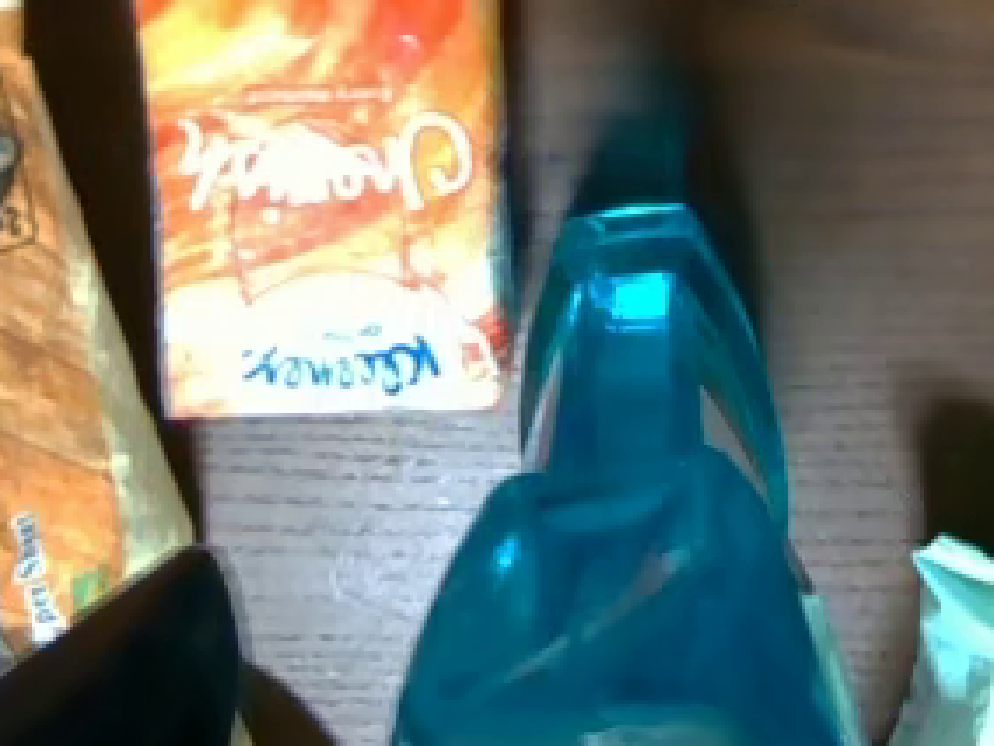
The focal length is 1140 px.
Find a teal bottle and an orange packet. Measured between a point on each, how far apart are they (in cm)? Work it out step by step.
Teal bottle: pixel (628, 719), depth ≈ 7.3 cm
Orange packet: pixel (323, 71), depth ≈ 16.2 cm
Offset across the image ≈ 7.0 cm
Depth offset = 16.2 - 7.3 = 8.9 cm
Distance = √(offset across the image² + depth offset²) = √(7.0² + 8.9²) = 11.3 cm
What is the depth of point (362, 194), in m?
0.17
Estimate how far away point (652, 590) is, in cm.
8.2
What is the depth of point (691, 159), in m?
0.20
